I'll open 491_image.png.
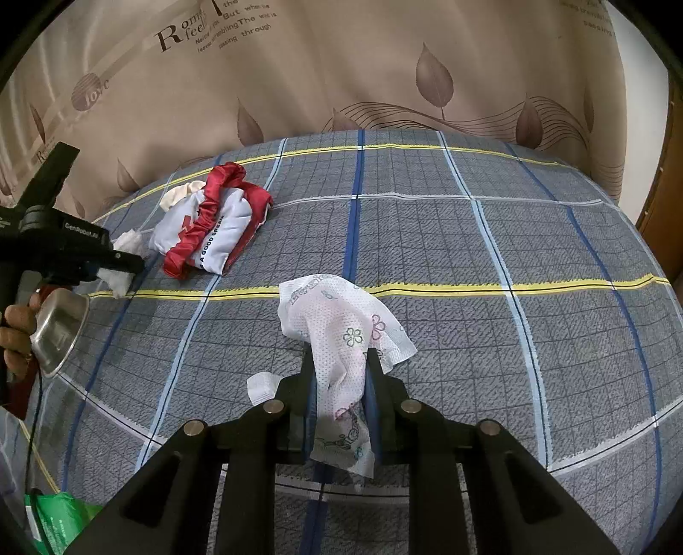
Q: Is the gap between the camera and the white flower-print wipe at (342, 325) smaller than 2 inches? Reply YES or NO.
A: NO
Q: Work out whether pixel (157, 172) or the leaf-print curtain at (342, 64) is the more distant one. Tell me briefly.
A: Pixel (157, 172).
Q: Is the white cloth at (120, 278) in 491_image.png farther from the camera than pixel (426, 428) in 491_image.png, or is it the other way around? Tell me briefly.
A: The white cloth at (120, 278) in 491_image.png is farther.
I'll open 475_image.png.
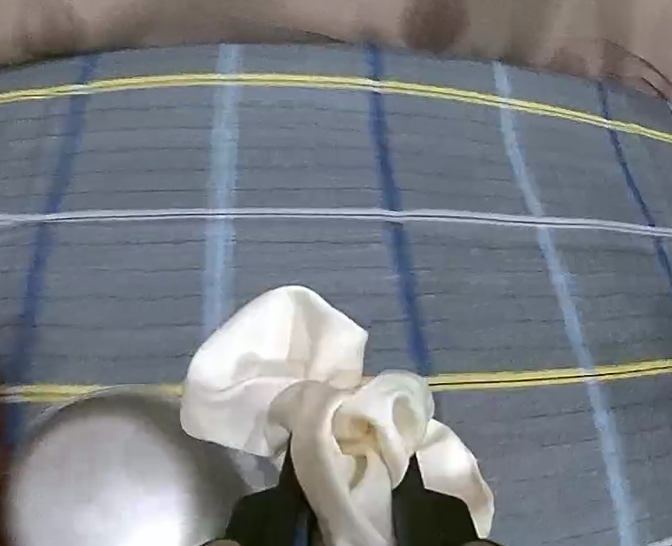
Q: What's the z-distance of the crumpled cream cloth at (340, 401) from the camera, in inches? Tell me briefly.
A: That's 3.9 inches.
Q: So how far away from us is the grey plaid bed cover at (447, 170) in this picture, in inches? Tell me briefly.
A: Depth: 14.0 inches.
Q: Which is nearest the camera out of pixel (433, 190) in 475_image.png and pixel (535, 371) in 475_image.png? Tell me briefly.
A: Pixel (535, 371) in 475_image.png is nearer.
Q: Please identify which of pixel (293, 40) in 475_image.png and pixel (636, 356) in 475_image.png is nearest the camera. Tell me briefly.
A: Pixel (636, 356) in 475_image.png is closer.
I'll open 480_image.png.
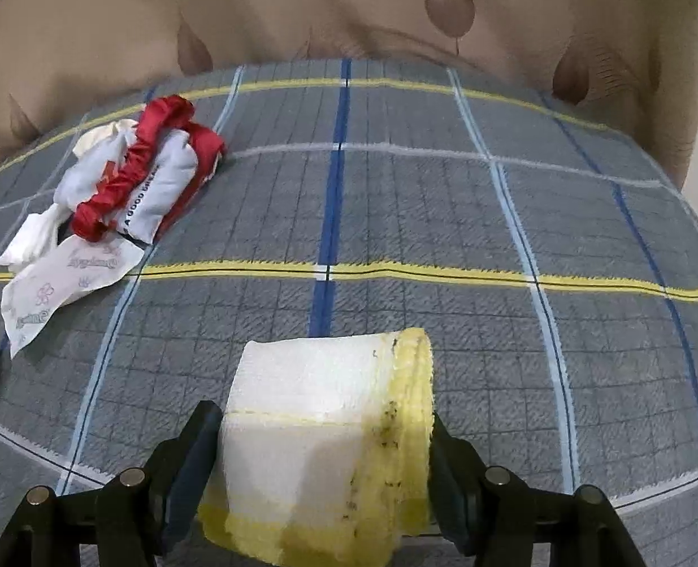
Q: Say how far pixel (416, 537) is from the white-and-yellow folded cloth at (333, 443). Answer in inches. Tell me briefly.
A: Best guess: 2.0 inches.
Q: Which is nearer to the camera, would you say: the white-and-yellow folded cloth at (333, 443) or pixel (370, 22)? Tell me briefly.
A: Should be the white-and-yellow folded cloth at (333, 443).
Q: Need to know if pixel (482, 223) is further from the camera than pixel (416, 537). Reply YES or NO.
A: YES
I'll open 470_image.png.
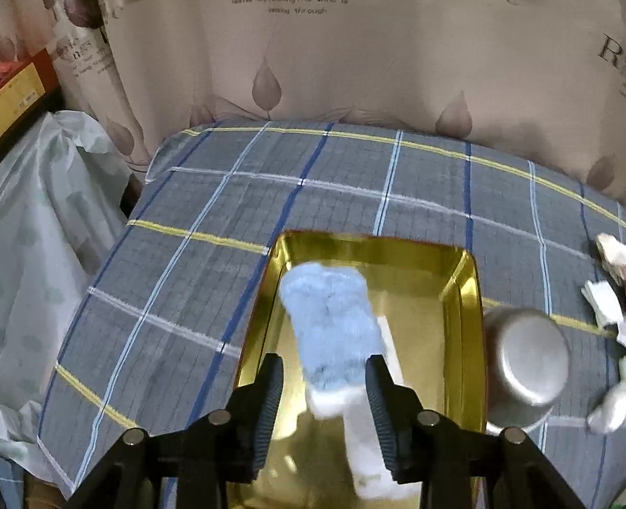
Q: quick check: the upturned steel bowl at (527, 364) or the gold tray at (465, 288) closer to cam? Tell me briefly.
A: The closer one is the upturned steel bowl.
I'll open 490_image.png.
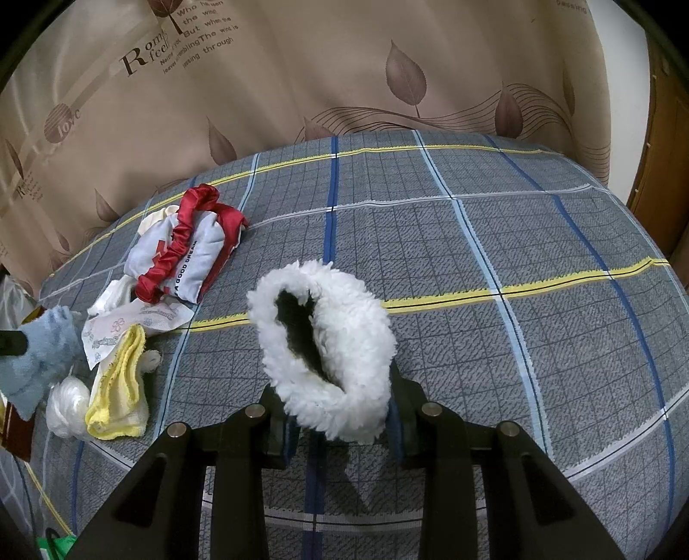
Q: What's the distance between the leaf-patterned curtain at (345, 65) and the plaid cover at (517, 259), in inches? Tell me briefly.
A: 11.5 inches or so.
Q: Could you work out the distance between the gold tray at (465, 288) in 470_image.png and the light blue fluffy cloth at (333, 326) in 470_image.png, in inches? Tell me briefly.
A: ~5.1 inches
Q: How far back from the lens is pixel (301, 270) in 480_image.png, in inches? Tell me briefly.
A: That's 6.3 inches.
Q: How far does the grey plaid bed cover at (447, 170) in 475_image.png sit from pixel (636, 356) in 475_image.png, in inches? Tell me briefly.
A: Roughly 6.8 inches.
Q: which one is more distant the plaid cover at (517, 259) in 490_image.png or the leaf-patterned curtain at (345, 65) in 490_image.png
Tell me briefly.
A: That's the leaf-patterned curtain.
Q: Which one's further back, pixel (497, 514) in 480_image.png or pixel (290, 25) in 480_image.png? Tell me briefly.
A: Farther: pixel (290, 25) in 480_image.png
